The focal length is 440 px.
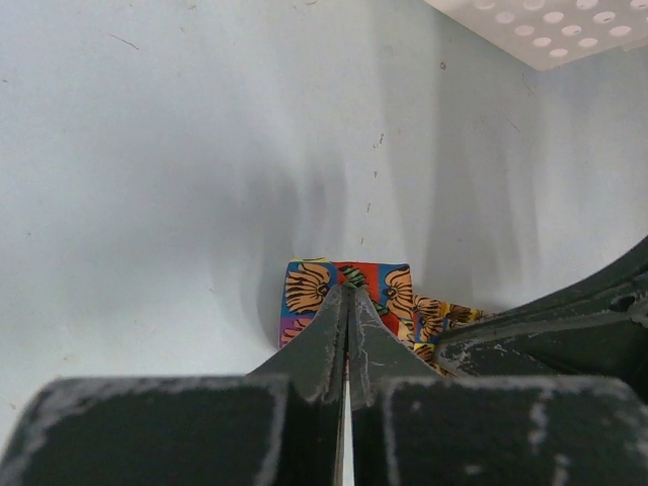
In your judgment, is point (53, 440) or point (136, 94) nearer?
point (53, 440)

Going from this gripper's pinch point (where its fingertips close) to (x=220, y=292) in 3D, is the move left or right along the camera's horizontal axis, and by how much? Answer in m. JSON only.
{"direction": "left", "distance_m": 0.045}

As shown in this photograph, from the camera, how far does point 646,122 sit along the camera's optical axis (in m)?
0.321

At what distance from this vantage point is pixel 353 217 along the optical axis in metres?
0.185

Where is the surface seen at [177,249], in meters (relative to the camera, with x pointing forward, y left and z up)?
(0.149, 0.049, -0.002)

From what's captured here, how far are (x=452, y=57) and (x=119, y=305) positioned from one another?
0.187 meters

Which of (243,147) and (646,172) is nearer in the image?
(243,147)

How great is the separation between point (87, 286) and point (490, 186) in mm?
191

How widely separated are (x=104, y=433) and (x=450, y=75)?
0.728ft

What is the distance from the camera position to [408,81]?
0.201m

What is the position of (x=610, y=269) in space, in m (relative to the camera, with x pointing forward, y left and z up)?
(0.177, -0.122, -0.011)

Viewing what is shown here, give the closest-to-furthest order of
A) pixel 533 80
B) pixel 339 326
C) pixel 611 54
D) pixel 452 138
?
pixel 339 326 → pixel 452 138 → pixel 533 80 → pixel 611 54

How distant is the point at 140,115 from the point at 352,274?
3.43 inches

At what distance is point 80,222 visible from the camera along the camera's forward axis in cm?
13.6

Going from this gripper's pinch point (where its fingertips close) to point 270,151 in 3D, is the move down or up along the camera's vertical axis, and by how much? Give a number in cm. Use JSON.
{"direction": "up", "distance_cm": 5.3}

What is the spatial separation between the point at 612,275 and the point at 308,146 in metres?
0.137

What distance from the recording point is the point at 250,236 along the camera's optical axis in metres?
0.162

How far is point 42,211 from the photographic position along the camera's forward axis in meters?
0.131

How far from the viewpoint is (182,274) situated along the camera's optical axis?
15.0 cm

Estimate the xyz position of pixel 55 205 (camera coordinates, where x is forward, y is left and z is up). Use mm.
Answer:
(133, 79, 11)

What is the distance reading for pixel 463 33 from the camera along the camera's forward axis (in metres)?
0.220

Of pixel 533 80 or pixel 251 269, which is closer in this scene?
pixel 251 269

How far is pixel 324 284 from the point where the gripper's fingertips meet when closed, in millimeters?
9

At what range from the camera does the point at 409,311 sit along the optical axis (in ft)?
0.483

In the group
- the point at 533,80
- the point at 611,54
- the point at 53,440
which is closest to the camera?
the point at 53,440

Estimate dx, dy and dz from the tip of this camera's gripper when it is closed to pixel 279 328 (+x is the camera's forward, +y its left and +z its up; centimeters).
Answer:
(0.4, 2.3, -1.2)

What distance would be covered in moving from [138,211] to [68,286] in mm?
30
